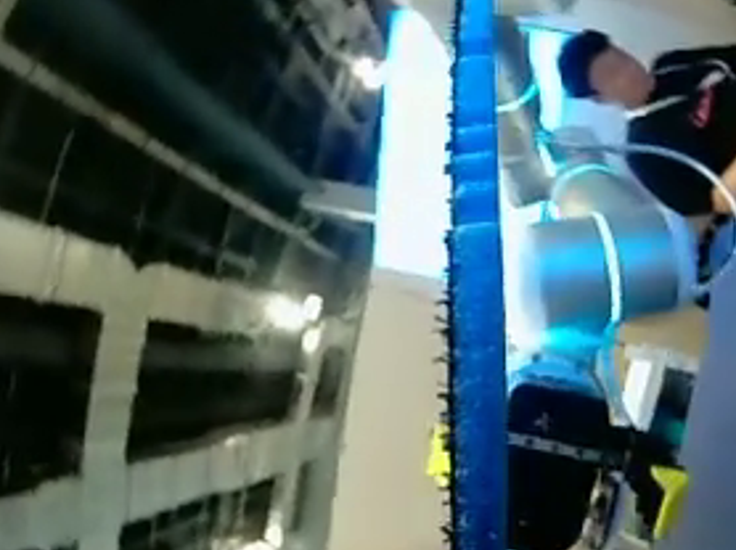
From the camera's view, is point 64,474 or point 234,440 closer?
point 64,474

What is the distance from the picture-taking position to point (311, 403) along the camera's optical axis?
262.20 inches

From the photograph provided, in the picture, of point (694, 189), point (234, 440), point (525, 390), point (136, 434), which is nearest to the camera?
point (525, 390)

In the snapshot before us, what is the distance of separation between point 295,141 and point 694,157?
496.5 centimetres

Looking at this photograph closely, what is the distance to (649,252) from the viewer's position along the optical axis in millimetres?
422

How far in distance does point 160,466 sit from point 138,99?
3238mm

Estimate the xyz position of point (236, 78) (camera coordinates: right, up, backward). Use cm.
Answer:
(-128.5, 183.8, -494.6)

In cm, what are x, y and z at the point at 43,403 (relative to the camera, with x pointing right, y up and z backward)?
(-256.2, -87.1, -373.3)

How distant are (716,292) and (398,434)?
1823mm

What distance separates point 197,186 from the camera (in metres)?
4.88

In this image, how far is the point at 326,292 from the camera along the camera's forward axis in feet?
22.22

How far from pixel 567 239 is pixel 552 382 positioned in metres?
0.14

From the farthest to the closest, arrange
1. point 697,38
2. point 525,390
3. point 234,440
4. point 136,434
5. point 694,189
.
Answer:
point 234,440 → point 136,434 → point 697,38 → point 694,189 → point 525,390

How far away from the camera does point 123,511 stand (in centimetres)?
447.2

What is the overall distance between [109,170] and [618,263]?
170.64 inches

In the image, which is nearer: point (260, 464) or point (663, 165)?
point (663, 165)

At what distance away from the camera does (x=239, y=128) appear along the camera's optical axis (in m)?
5.14

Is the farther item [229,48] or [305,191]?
[305,191]

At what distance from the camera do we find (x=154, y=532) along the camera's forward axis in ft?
15.80

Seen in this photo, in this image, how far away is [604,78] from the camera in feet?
4.40

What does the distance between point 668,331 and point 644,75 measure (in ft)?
4.09

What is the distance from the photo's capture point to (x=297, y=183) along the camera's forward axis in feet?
19.81

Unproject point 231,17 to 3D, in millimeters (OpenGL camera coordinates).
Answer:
(-1330, 2331, -4627)
